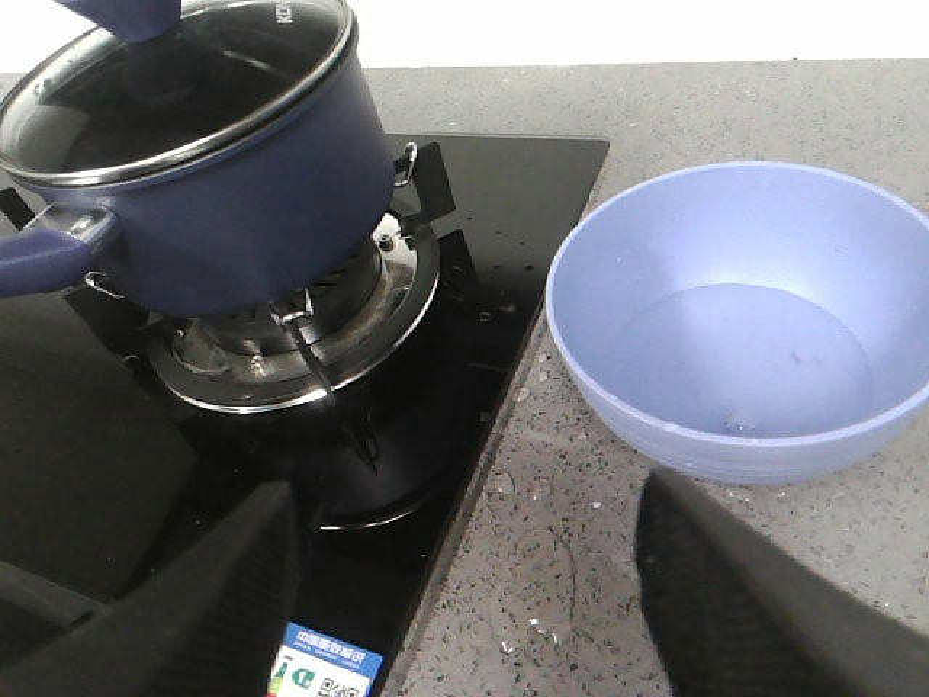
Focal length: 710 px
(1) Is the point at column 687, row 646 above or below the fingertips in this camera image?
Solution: The point at column 687, row 646 appears below the fingertips in the camera image.
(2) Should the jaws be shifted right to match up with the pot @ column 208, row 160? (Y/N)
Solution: N
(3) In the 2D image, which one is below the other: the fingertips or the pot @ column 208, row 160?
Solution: In the 2D image, the fingertips are below the pot @ column 208, row 160.
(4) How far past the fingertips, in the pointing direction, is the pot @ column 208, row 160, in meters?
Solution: 0.18 m along the approach axis.
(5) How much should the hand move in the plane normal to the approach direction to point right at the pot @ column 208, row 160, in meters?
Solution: To line the gripper up with the pot @ column 208, row 160 in its own frame, it should move 0.10 m left and 0.04 m up.
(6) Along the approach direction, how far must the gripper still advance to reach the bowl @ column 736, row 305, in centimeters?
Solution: 22 cm in the pointing direction.
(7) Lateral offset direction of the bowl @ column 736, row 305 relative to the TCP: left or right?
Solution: Easy: right.
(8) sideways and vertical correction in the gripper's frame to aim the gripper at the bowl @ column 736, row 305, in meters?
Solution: Move the gripper 0.13 m right and 0.03 m down.
